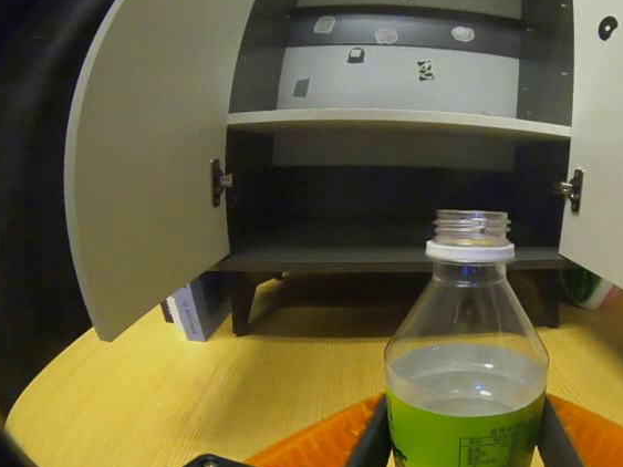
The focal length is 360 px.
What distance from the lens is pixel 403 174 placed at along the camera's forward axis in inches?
24.84

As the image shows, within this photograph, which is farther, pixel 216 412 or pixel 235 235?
pixel 235 235

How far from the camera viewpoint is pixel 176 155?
32.0 centimetres

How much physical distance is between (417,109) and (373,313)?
0.437 m

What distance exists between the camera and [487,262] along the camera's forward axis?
9.8 cm

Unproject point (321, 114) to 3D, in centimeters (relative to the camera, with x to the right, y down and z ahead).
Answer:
(0.2, -15.5, 39.6)

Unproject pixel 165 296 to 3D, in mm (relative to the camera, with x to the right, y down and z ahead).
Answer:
(-142, 59, 307)

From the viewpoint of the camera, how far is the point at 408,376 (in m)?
0.106

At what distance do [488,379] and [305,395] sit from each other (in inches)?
12.12

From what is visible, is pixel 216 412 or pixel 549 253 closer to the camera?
pixel 216 412

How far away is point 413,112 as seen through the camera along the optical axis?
0.376m

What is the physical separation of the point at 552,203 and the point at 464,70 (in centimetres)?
37.6

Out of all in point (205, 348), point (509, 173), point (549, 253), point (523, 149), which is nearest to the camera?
point (549, 253)

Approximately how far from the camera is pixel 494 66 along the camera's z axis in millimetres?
575

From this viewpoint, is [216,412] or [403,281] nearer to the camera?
[216,412]

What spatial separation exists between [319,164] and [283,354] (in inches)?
15.15

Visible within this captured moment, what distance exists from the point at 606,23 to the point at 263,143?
1.797 feet

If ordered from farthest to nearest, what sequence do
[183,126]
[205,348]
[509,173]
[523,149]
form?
1. [509,173]
2. [523,149]
3. [205,348]
4. [183,126]

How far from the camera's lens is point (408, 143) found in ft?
2.025

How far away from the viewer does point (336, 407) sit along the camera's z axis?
1.079 ft

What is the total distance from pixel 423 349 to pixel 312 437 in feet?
0.183

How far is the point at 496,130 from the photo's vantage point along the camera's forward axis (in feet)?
1.277

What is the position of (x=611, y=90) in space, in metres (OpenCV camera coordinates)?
(0.298, -0.191, 0.250)
